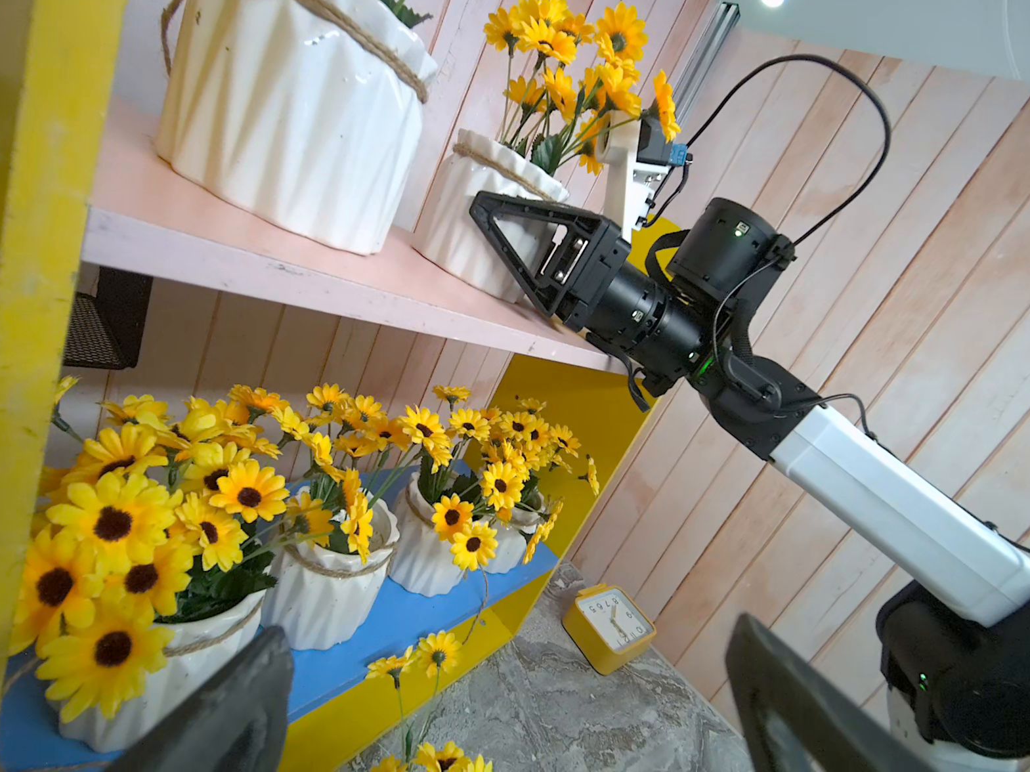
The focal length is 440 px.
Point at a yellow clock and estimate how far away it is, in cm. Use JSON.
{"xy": [610, 628], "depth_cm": 67.7}
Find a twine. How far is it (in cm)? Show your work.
Position in the image: (461, 150)
Edges: (454, 145), (555, 198)
Size in the image = sqrt((555 - 454)**2 + (198 - 145)**2) = 114 px
Physical size ~ 6.3 cm
Depth = focal length * physical size / size in the image = 440 * 6.3 / 114 = 24.3 cm
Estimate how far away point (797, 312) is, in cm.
71.7
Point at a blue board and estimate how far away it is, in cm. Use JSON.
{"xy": [404, 617], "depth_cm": 37.9}
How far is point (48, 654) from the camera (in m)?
0.147
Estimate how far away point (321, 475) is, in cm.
27.6
